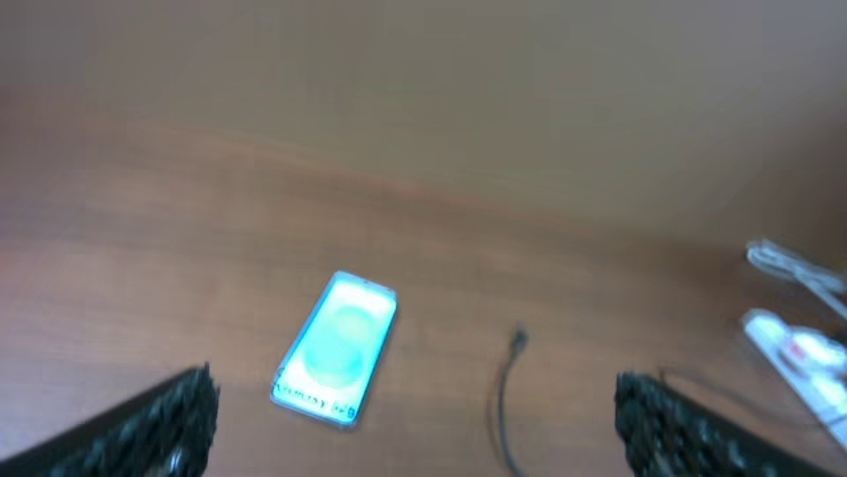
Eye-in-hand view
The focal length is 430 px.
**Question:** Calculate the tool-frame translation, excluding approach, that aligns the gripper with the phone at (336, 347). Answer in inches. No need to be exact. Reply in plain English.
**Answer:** In gripper coordinates, pointing the fingers straight at the phone at (336, 347) calls for a shift of 3 inches left and 7 inches down.

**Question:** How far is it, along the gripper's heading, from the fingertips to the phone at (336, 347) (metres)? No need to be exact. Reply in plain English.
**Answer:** To be level with the phone at (336, 347), the gripper must still advance 0.22 metres.

